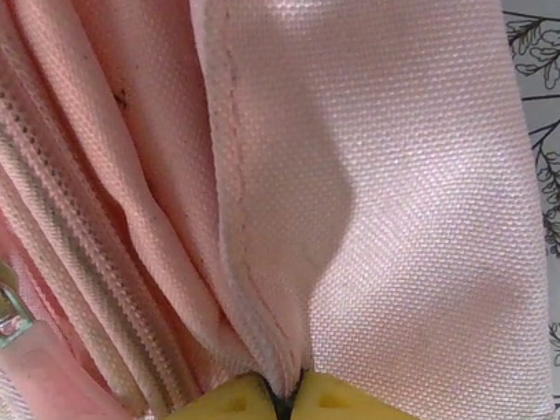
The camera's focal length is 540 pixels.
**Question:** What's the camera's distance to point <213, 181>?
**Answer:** 9.2 centimeters

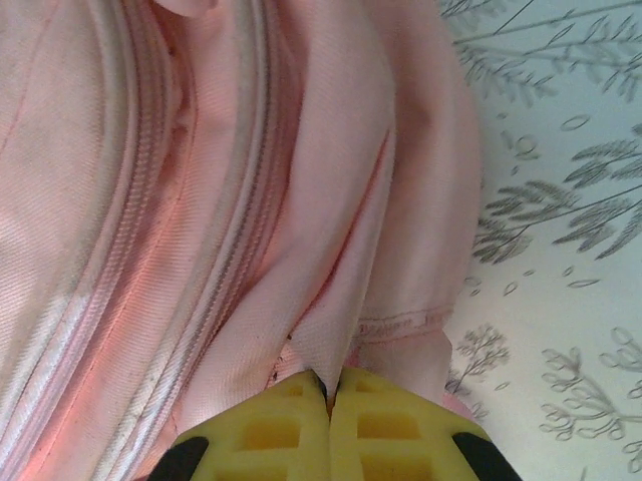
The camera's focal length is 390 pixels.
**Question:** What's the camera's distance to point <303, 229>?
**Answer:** 10.0 centimeters

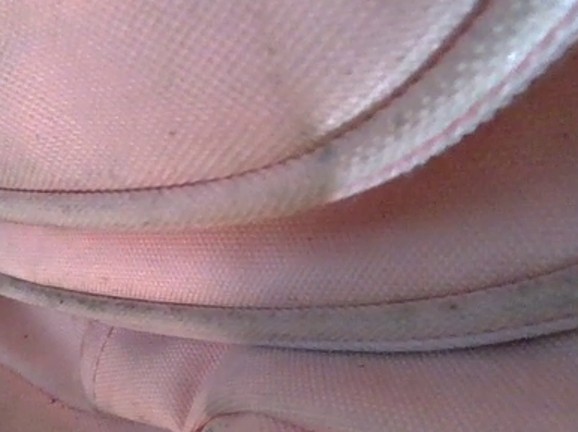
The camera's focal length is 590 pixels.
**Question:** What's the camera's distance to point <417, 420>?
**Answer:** 7.7 centimeters

